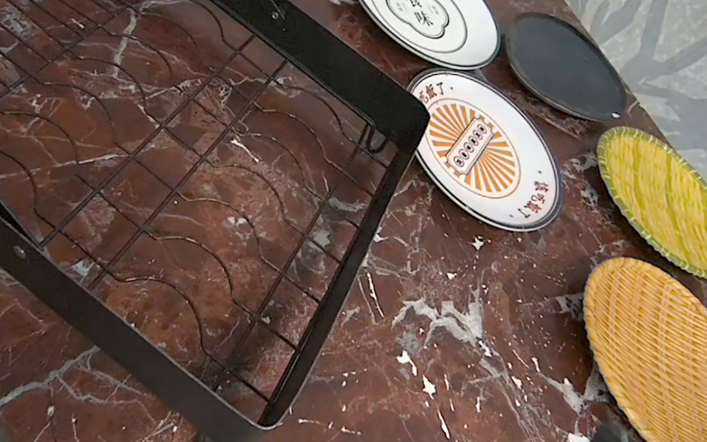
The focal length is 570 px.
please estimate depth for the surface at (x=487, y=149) Approximately 59.1 cm.
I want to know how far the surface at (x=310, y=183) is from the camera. Approximately 47.0 cm.
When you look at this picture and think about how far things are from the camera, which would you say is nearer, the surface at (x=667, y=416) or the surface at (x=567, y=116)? The surface at (x=667, y=416).
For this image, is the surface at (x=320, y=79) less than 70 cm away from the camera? Yes.
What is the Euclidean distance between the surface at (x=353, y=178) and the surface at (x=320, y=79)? Approximately 8.7 cm.
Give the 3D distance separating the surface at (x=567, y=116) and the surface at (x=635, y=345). Approximately 26.8 cm.
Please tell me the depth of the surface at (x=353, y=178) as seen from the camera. Approximately 49.5 cm.
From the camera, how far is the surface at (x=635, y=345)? Approximately 54.5 cm.
